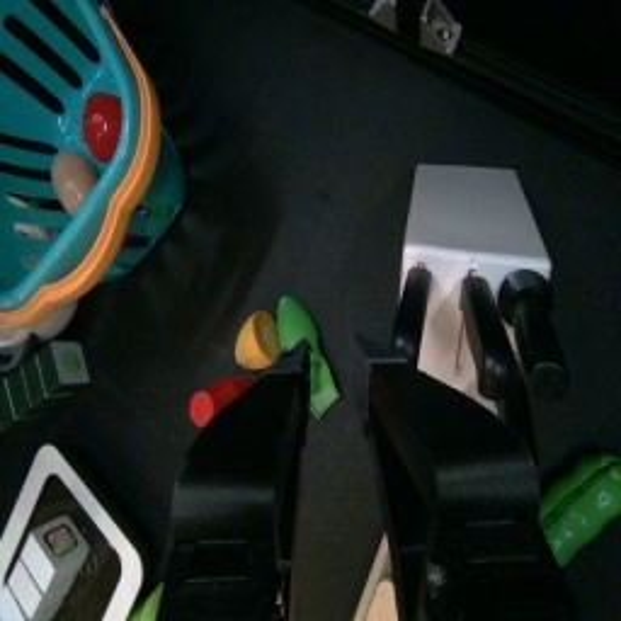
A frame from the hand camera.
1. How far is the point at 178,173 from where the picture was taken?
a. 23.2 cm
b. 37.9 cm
b.
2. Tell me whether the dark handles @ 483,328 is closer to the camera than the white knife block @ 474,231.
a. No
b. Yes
b.
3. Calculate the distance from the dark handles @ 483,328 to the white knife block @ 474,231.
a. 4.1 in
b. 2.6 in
b.
